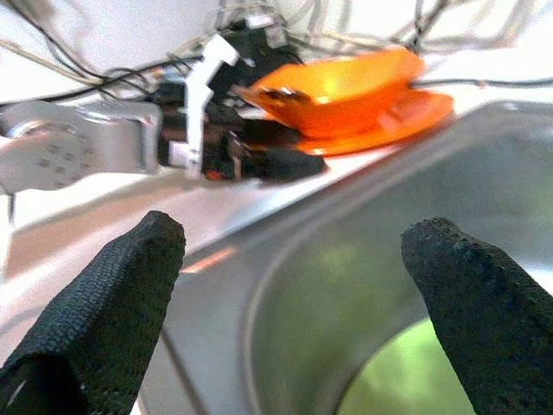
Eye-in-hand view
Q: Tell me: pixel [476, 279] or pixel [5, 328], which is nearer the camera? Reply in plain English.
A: Of pixel [476, 279] and pixel [5, 328], nearest the camera position is pixel [476, 279].
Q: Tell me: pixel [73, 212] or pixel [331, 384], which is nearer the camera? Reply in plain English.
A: Of pixel [73, 212] and pixel [331, 384], nearest the camera position is pixel [331, 384].
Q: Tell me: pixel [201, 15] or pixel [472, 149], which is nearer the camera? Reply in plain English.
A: Of pixel [201, 15] and pixel [472, 149], nearest the camera position is pixel [472, 149].
